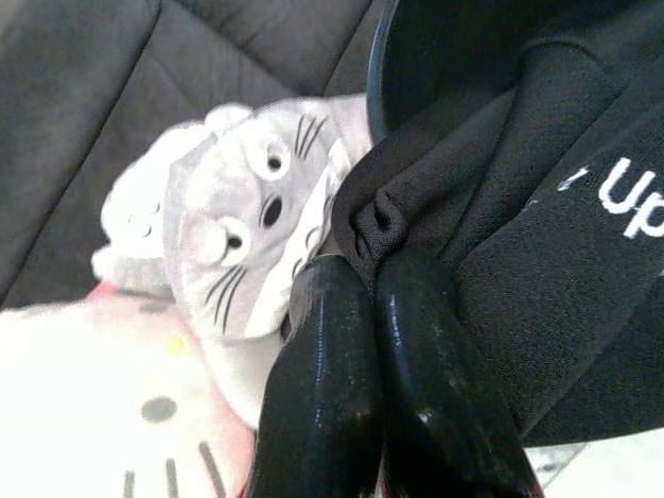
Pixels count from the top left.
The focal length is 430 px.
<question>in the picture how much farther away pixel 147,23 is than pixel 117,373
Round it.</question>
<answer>20 cm</answer>
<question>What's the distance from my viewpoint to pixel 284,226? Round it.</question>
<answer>55 cm</answer>
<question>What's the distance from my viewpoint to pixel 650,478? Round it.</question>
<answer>62 cm</answer>
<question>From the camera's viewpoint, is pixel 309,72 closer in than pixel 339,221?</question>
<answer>No</answer>
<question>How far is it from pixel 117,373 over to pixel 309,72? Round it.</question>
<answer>59 cm</answer>
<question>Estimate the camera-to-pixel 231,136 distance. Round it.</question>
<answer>54 cm</answer>
